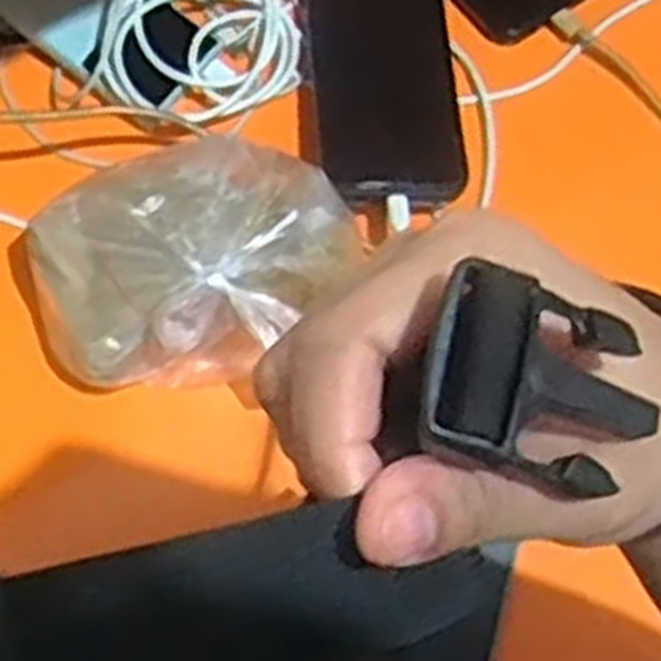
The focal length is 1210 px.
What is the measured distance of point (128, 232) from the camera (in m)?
0.573

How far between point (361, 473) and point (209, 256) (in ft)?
1.168

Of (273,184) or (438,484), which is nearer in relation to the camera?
(438,484)

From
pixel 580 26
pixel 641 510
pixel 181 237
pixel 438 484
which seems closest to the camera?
pixel 438 484

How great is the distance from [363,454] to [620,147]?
52.6 cm

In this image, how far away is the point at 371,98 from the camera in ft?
2.251

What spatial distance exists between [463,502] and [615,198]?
0.515 metres

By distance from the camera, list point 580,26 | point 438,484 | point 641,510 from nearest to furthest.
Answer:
1. point 438,484
2. point 641,510
3. point 580,26

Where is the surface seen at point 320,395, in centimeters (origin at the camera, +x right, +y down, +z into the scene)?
(-0.2, 1.2, 22.6)

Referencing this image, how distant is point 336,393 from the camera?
22.6 cm

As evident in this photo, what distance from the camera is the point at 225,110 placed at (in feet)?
2.233

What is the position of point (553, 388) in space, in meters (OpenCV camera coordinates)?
(0.040, 0.011, 0.224)

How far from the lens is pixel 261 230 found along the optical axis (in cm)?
57.6

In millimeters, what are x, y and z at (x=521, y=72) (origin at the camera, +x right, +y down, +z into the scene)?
(108, -147, 720)

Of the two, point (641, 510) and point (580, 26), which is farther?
point (580, 26)

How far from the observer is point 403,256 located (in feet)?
0.805

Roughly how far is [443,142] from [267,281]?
0.151m

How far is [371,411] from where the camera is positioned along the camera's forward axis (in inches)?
9.04

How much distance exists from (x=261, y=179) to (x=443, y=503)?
0.379 meters

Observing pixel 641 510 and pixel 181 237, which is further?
pixel 181 237

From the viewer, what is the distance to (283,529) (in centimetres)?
22.0

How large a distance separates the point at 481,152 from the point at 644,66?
0.113 meters

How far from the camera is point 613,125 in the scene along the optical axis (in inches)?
28.15
